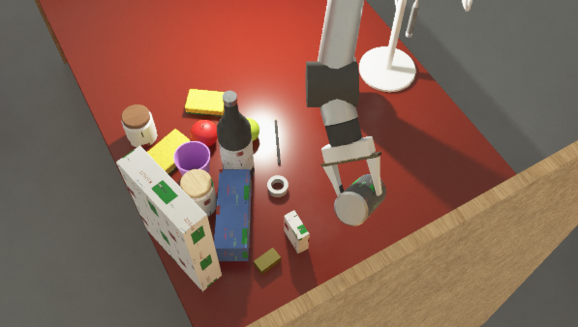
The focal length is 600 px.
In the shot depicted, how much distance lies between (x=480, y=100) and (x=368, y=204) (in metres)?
1.688

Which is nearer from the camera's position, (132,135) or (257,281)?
(257,281)

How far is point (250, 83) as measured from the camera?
64.02 inches

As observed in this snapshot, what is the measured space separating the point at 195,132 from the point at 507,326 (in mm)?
1316

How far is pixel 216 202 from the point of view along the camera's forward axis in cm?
141.6

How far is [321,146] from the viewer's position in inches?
59.93

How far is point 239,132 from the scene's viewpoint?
1295mm

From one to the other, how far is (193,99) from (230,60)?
18.1cm

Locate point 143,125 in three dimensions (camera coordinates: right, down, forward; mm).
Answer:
(-347, -92, 1446)

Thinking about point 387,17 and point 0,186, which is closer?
point 0,186

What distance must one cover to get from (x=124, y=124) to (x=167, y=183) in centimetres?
38.7

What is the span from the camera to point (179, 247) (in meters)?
1.189

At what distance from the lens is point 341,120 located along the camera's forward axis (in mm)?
1071

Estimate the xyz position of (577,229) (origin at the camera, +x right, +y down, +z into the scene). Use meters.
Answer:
(1.109, 0.256, 2.242)

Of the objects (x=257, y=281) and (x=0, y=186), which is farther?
(x=0, y=186)

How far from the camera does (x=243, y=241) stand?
1307 mm

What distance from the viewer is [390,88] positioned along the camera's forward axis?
1603 millimetres

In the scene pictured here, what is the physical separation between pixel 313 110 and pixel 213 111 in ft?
0.856

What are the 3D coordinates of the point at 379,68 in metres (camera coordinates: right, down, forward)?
(0.251, -0.266, 1.640)

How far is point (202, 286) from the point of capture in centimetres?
130.8

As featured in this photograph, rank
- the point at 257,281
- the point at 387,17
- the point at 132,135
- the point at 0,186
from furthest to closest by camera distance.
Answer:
the point at 387,17 > the point at 0,186 > the point at 132,135 > the point at 257,281

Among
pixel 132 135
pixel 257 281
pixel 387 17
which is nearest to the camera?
pixel 257 281

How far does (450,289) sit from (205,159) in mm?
651
